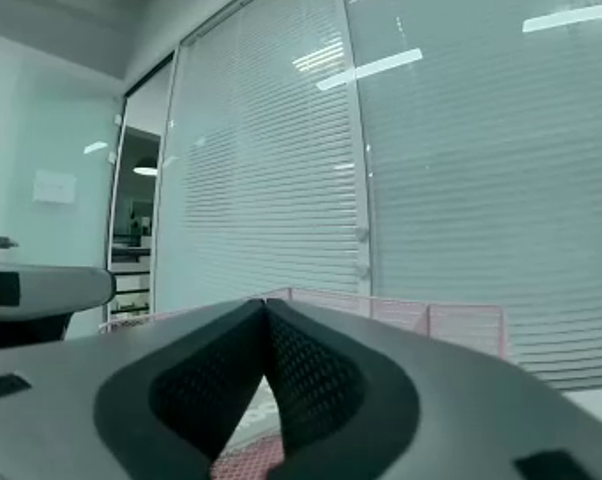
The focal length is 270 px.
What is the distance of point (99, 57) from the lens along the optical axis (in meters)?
1.48

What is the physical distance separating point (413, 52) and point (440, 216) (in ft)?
1.42

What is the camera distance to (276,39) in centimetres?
83.0

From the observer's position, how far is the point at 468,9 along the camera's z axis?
18.39 inches

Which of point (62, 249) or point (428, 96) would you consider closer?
point (428, 96)

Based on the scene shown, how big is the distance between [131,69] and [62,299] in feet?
7.59

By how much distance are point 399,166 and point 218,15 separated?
1.21 m

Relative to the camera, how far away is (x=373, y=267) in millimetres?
684

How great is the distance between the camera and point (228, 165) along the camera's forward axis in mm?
973

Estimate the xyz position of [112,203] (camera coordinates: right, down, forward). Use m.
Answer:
(-1.449, -0.218, 1.753)

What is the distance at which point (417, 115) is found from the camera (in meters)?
0.59

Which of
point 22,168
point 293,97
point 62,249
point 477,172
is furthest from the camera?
point 62,249

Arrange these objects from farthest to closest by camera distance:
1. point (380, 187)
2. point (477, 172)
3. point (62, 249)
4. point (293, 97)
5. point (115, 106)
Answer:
point (115, 106)
point (62, 249)
point (293, 97)
point (380, 187)
point (477, 172)

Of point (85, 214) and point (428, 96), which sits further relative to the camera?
point (85, 214)

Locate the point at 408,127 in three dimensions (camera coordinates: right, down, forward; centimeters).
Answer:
(27.7, -26.8, 60.9)

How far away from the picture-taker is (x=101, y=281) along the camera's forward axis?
5.08 inches

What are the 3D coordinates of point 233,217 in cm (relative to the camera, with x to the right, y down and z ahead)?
(-24.4, -7.6, 95.4)

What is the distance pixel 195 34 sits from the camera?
3.660ft

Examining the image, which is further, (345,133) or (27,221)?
(27,221)

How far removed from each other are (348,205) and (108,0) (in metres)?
2.80

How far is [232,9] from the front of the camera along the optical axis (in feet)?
3.16

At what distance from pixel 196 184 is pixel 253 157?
1.130 feet

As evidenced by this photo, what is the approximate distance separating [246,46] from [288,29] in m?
0.23
